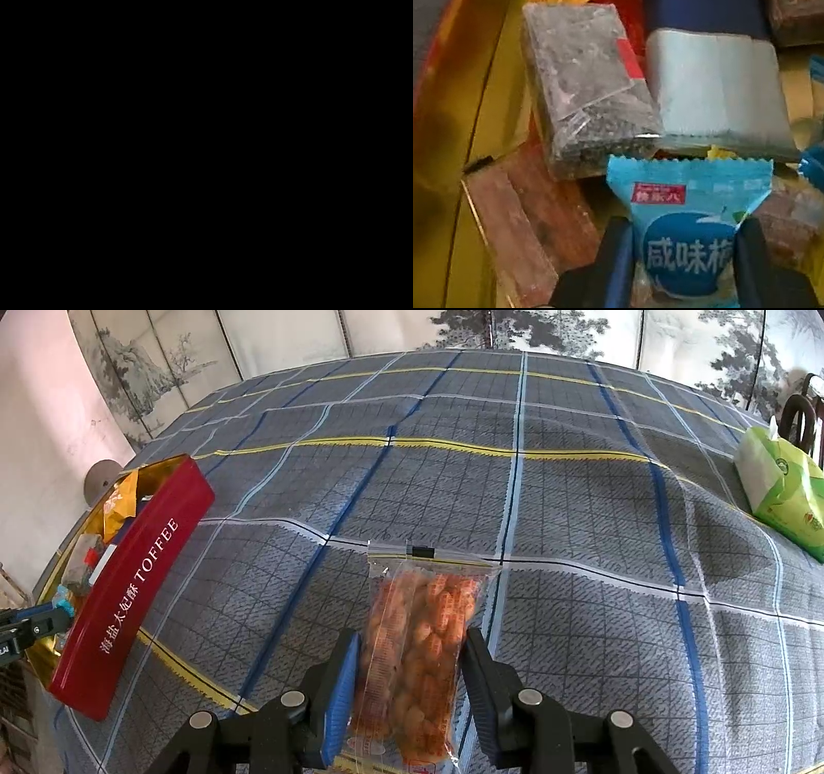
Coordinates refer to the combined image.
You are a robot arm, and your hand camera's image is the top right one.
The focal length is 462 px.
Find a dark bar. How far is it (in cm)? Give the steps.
Pixel: (582, 78)
Edges: (536, 94), (630, 74)
Size in pixels = √((630 − 536)² + (94 − 74)²) = 96 px
Real size ≈ 3.2 cm
Distance from the camera = focal length × real size / size in pixels = 462 × 3.2 / 96 = 15.4 cm
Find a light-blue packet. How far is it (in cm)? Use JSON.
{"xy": [687, 228], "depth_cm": 11.2}
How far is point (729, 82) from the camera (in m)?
0.174
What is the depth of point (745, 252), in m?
0.102
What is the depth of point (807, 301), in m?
0.085
